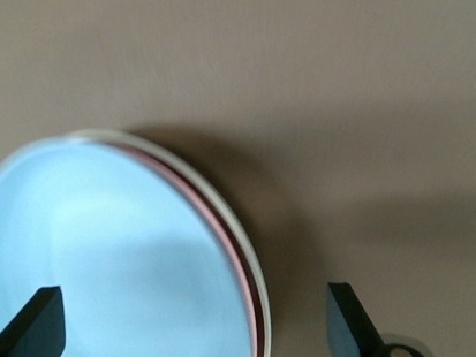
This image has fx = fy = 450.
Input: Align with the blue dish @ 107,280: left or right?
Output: From what I can see, left.
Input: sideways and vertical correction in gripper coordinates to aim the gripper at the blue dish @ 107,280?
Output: It's 5.9 centimeters left and 4.1 centimeters down in the gripper's frame.
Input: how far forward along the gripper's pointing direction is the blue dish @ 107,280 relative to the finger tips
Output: 9.9 centimeters ahead.
